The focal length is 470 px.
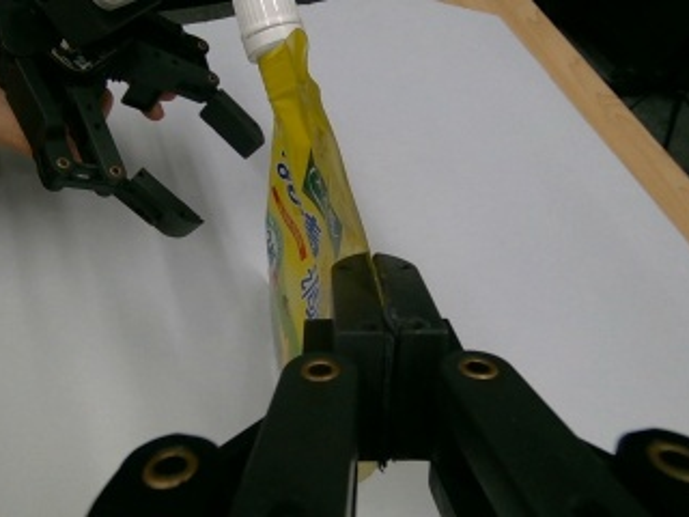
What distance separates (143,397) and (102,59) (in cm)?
18.5

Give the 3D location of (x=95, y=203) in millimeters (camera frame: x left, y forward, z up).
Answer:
(174, 320, 38)

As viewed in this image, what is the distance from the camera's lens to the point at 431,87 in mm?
417

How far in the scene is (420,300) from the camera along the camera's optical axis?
0.300 feet

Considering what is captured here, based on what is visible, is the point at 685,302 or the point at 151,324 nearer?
the point at 151,324

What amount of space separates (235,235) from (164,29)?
0.133 meters

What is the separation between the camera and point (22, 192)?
31.5cm

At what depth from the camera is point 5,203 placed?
1.017 feet

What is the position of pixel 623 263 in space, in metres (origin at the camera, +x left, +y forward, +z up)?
(-0.209, 0.356, -0.004)

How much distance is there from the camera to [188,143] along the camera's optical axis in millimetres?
354

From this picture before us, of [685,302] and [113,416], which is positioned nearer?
[113,416]

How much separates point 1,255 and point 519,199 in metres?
0.372

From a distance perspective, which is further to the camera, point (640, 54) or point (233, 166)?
point (640, 54)

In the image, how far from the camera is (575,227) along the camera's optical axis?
1.204 feet

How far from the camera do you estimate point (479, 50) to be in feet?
1.475

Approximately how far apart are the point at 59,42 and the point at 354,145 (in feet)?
0.705

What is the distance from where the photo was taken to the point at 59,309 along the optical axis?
11.20 inches
